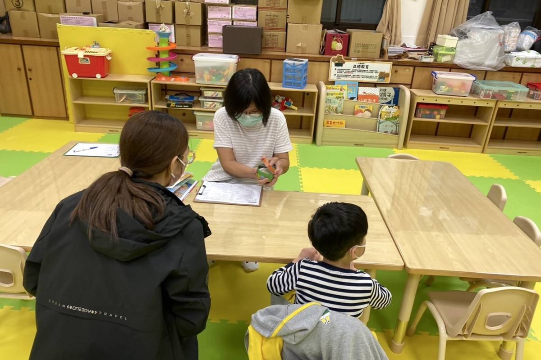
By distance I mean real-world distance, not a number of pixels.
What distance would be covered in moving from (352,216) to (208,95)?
11.9 feet

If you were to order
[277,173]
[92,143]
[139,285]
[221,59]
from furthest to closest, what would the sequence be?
1. [221,59]
2. [92,143]
3. [277,173]
4. [139,285]

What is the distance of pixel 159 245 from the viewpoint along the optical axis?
3.87 feet

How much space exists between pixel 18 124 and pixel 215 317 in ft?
13.8

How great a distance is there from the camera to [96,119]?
534cm

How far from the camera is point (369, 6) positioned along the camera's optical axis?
5.50 m

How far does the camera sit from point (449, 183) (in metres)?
2.64

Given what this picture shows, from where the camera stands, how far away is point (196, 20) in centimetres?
484

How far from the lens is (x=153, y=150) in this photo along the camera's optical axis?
4.22 ft

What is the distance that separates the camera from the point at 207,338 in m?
2.22

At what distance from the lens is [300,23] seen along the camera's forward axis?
4.87 m

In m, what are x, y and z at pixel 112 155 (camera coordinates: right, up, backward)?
(-1.00, 0.15, -2.64)

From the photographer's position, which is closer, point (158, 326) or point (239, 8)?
point (158, 326)

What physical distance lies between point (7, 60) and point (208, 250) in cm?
473

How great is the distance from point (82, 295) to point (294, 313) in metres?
0.61

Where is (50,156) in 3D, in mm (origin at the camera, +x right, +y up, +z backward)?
(-1370, 144, -2596)

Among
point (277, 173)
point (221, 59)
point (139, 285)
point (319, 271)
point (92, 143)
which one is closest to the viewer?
point (139, 285)

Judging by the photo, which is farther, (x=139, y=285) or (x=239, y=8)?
(x=239, y=8)

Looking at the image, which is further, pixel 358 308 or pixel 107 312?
pixel 358 308

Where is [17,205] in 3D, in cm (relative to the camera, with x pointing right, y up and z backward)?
(-122, -13, -202)

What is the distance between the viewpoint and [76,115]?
5.06 m

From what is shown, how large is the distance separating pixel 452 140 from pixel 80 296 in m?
5.13

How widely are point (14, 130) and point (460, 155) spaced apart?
5355mm
